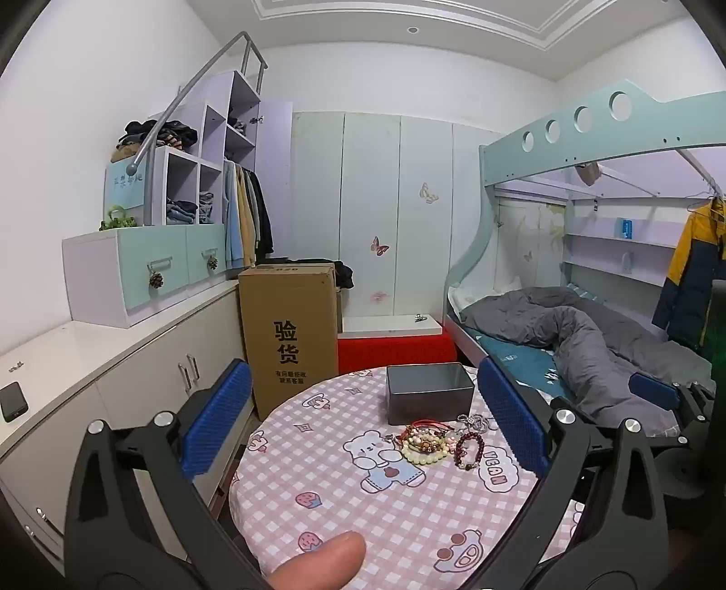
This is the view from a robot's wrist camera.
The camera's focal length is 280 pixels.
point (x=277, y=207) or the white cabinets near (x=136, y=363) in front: white cabinets near (x=136, y=363)
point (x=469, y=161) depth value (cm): 184
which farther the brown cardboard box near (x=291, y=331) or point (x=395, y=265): point (x=395, y=265)
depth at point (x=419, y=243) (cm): 194
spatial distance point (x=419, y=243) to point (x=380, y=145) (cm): 74
